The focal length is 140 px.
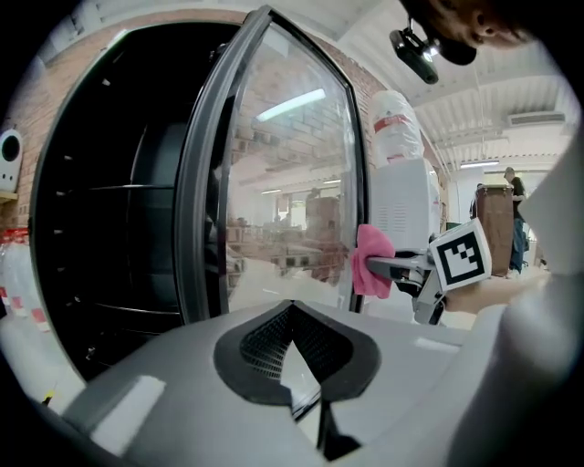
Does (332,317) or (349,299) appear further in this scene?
(349,299)

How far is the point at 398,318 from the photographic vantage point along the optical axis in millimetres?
455

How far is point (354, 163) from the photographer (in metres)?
0.32

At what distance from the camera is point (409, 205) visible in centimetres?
44.8

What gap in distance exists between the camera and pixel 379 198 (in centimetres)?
56.3

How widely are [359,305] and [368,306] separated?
34.3 centimetres

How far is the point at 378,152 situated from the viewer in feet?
1.87

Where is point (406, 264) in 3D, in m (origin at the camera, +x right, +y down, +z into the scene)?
(0.173, 0.047, 0.169)

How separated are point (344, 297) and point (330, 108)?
49.7 centimetres

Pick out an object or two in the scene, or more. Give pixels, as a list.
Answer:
- fridge (109, 228)

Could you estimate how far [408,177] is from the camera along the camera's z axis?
440mm

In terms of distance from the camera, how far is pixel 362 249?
250 millimetres

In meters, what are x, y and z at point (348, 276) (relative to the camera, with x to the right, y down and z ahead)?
(0.144, 0.112, 0.326)

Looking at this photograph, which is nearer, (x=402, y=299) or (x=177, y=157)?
(x=177, y=157)

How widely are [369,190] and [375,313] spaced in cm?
58.7

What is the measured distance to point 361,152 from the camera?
31.7 cm

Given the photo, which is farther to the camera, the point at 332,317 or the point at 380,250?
the point at 380,250

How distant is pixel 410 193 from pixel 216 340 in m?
0.68
